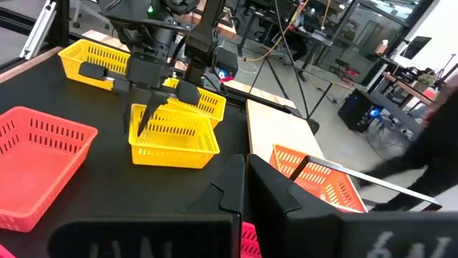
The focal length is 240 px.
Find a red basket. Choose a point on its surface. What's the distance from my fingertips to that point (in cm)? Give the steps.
Where the fingertips would meet: pixel (250, 169), depth ~ 10.9 cm
Red basket: pixel (45, 140), depth ~ 34.4 cm
Ahead = object depth - fingertip depth = 34.4 - 10.9 = 23.5 cm
Right of the fingertips ~ -28.0 cm
Down from the fingertips ~ -0.1 cm
Straight-line distance = sqrt(ahead**2 + right**2 + down**2) = sqrt(23.5**2 + (-28.0)**2 + (-0.1)**2) = 36.6 cm
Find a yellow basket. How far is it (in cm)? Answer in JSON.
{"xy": [175, 127], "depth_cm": 48.0}
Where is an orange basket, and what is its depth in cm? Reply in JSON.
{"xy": [325, 182], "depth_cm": 44.2}
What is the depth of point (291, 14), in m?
3.293
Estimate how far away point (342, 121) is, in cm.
336.3
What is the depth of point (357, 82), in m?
4.256
